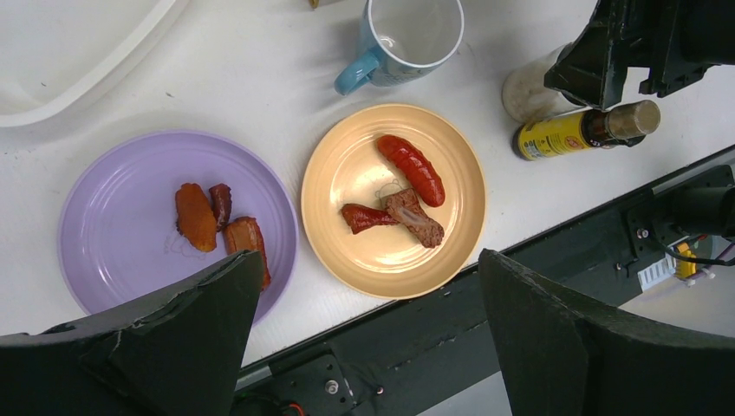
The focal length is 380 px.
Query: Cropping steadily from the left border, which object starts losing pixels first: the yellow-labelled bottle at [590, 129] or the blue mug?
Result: the blue mug
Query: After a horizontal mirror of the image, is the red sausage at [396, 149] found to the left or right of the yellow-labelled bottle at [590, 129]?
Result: right
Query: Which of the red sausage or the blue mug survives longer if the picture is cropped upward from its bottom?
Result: the blue mug
